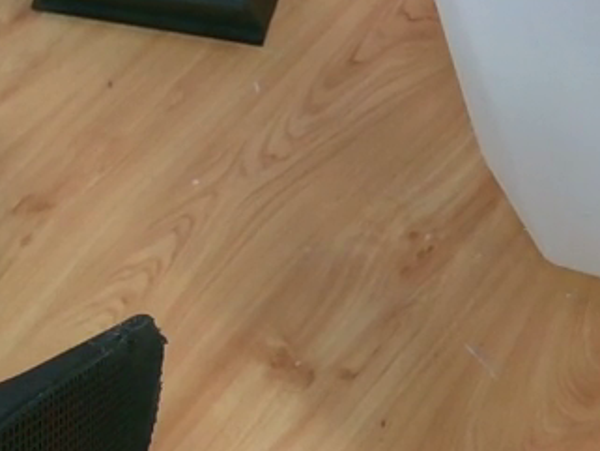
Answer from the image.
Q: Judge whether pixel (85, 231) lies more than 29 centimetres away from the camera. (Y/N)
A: Y
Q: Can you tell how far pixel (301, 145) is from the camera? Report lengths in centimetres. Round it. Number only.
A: 45
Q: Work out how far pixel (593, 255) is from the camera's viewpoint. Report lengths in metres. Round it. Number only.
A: 0.33
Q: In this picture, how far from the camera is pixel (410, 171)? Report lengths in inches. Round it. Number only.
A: 17
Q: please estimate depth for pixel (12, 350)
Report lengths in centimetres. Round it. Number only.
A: 46
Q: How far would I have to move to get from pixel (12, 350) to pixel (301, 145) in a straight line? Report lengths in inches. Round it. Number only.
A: 8
